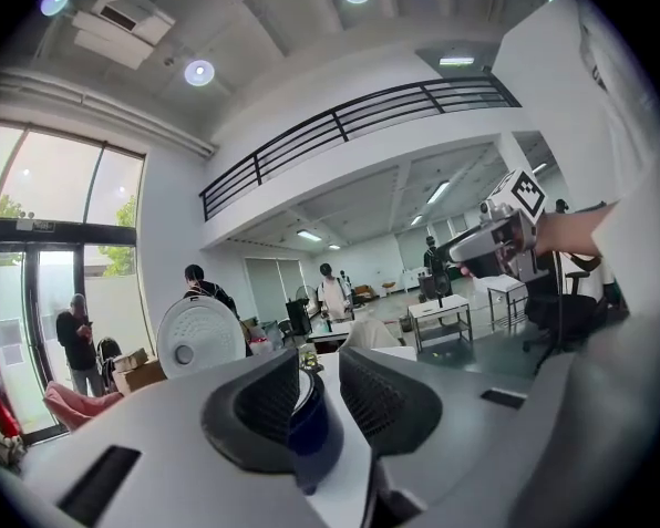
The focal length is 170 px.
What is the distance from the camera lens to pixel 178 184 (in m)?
2.405

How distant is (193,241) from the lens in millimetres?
2577

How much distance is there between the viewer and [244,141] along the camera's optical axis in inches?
104.30

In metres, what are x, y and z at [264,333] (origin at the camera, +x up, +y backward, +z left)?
(-1.451, -3.134, 1.347)

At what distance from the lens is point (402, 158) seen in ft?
6.037

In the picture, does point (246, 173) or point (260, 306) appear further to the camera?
point (260, 306)

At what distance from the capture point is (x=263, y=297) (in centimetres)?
410.3

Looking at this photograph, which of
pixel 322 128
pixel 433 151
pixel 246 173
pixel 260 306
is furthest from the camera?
pixel 260 306

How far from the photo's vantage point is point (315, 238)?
416.3 cm

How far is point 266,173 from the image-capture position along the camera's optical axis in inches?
95.69

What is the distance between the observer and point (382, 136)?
5.812 ft

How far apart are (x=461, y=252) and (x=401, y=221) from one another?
18.114 feet

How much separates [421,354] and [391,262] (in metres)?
3.858

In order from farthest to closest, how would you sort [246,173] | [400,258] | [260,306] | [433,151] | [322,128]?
[400,258] → [260,306] → [246,173] → [322,128] → [433,151]

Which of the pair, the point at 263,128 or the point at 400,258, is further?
the point at 400,258

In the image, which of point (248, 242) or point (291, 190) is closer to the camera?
point (291, 190)

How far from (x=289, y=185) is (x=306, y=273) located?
384.9 cm

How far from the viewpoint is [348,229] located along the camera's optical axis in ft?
16.758

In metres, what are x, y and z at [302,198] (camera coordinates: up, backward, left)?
(0.924, -2.239, 0.374)

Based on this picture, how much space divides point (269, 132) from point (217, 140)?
1561 mm

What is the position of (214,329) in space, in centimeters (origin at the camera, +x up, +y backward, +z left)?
(-18.7, -39.2, 32.6)

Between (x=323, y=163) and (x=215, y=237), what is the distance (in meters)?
2.217

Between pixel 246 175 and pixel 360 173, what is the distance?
2.016m
